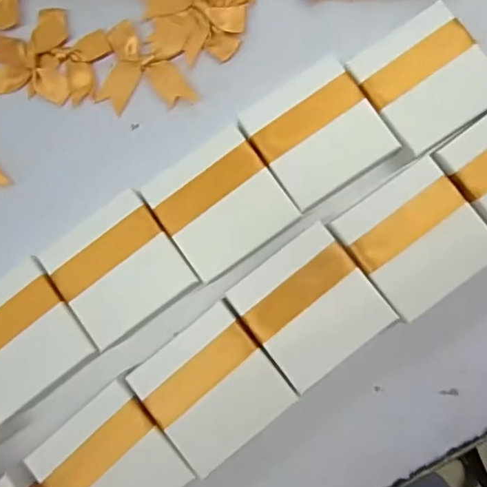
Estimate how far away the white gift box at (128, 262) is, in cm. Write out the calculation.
Opposite edges: (69, 308), (166, 235)
Actual size: about 7.4 cm
Apparent size = sqrt((166 - 69)^2 + (308 - 235)^2) = 121 px
Focal length: about 520 px
Depth = focal length * actual size / apparent size = 520 * 7.4 / 121 = 31.8 cm
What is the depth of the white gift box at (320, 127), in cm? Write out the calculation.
Opposite edges: (268, 166), (366, 97)
Actual size: about 7.3 cm
Apparent size = sqrt((366 - 268)^2 + (166 - 97)^2) = 120 px
Depth = focal length * actual size / apparent size = 520 * 7.3 / 120 = 31.6 cm
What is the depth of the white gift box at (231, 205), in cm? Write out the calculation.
Opposite edges: (171, 239), (267, 168)
Actual size: about 7.2 cm
Apparent size = sqrt((267 - 171)^2 + (239 - 168)^2) = 119 px
Depth = focal length * actual size / apparent size = 520 * 7.2 / 119 = 31.5 cm
